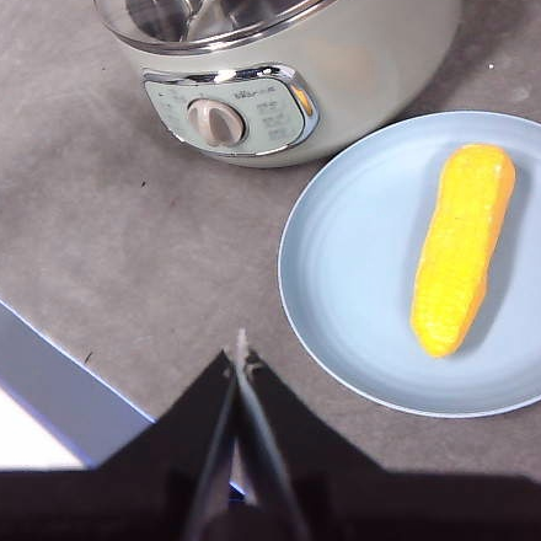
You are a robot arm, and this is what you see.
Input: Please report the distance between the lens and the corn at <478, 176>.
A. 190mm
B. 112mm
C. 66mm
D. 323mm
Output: D.
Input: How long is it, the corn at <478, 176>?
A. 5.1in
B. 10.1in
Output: A.
